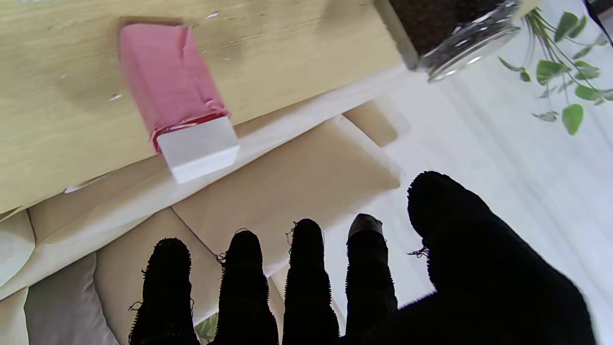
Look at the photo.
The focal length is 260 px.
- Compute the norm of the vector from the surface at (62,307) to the pink box @ (167,81).
- Estimated: 49.5 cm.
- Compute the norm of the vector from the surface at (287,78) to the surface at (278,183).
- Estimated: 20.7 cm.
- Compute the norm of the vector from the surface at (600,231) to the surface at (452,80).
- Estimated: 56.2 cm.
- Compute the norm of the vector from the surface at (53,67) to the surface at (82,210).
- Estimated: 36.4 cm.
- Estimate how far from the lens the pink box @ (167,81) is.
- Around 21.7 cm.
